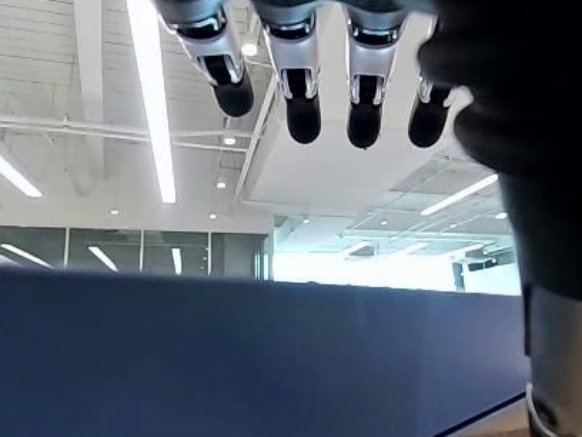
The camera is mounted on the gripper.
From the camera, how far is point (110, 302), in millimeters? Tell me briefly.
Seen from the camera, point (110, 302) lies at a depth of 72 mm.
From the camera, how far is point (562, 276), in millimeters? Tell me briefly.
Seen from the camera, point (562, 276) lies at a depth of 68 mm.
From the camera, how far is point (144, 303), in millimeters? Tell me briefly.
Seen from the camera, point (144, 303) lies at a depth of 73 mm.
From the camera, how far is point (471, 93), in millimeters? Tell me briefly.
Seen from the camera, point (471, 93) lies at a depth of 65 mm.
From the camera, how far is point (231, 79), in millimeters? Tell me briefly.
Seen from the camera, point (231, 79) lies at a depth of 175 mm.
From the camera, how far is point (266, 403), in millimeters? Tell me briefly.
Seen from the camera, point (266, 403) lies at a depth of 84 mm.
